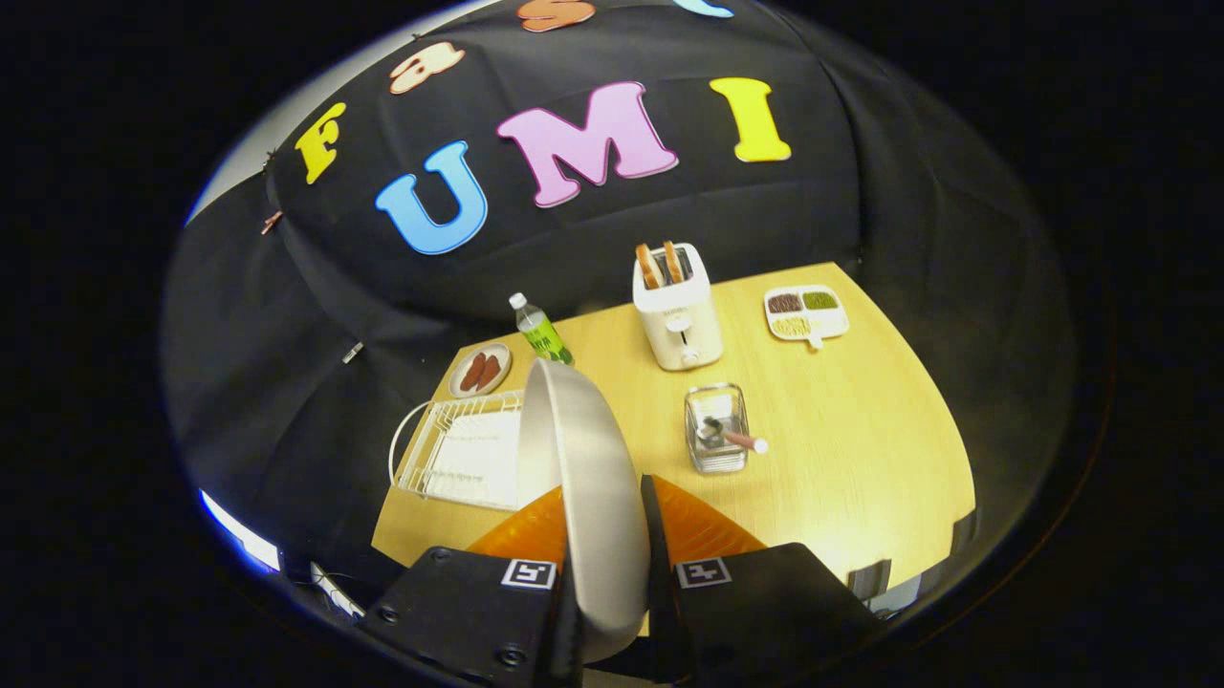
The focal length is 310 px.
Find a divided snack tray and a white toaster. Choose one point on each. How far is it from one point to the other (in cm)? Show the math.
Divided snack tray: at (805, 313), depth ~ 49.7 cm
White toaster: at (677, 313), depth ~ 45.1 cm
Gap in the image plane ~ 25.5 cm
Depth gap = 49.7 - 45.1 = 4.6 cm
Straight-line distance = sqrt(gap in the image plane**2 + depth gap**2) = sqrt(25.5**2 + 4.6**2) = 25.9 cm
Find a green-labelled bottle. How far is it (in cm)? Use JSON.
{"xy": [533, 323], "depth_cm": 57.0}
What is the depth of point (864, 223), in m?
0.651
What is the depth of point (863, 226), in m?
0.662
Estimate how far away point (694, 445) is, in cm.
39.2
